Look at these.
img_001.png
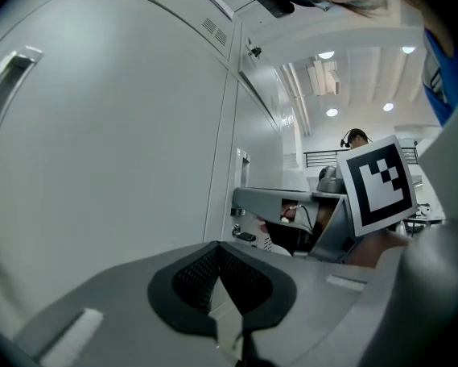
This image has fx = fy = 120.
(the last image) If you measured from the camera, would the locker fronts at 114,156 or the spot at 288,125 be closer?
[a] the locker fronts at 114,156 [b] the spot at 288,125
[a]
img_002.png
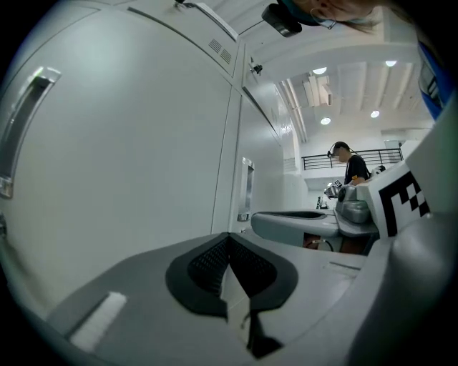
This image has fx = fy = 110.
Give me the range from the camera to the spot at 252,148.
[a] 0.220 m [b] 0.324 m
[a]
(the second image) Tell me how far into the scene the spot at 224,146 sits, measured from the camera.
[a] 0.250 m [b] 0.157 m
[b]
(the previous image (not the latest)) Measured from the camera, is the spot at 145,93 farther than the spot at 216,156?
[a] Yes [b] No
[b]
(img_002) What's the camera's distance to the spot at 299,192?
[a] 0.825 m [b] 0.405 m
[b]
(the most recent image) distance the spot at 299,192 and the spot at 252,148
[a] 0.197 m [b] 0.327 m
[b]
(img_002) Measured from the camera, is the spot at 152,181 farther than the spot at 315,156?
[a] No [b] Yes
[a]
